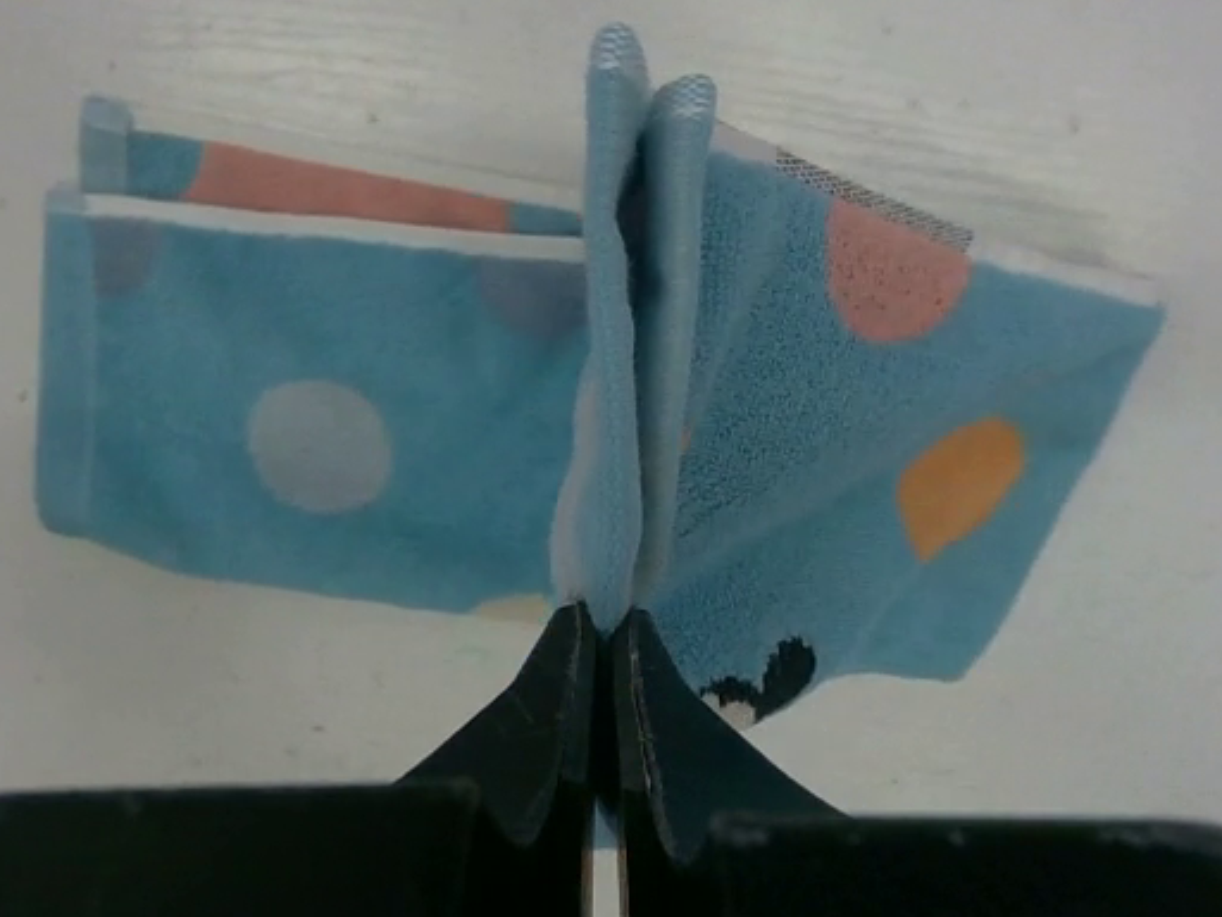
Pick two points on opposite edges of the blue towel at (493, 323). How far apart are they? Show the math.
Physical size ≈ 31.7 cm
Endpoints: (53, 203), (1073, 482)
Size in the image = √((1073 − 53)² + (482 − 203)²) = 1057 px
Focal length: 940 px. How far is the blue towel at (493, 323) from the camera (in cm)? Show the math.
Depth = focal length × physical size ÷ size in the image = 940 × 31.7 ÷ 1057 = 28.2 cm
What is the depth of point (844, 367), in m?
0.219
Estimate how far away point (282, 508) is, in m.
0.300
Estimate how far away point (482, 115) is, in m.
0.261
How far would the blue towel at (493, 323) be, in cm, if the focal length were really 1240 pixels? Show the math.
Depth = focal length × physical size ÷ size in the image = 1240 × 31.7 ÷ 1057 = 37.2 cm
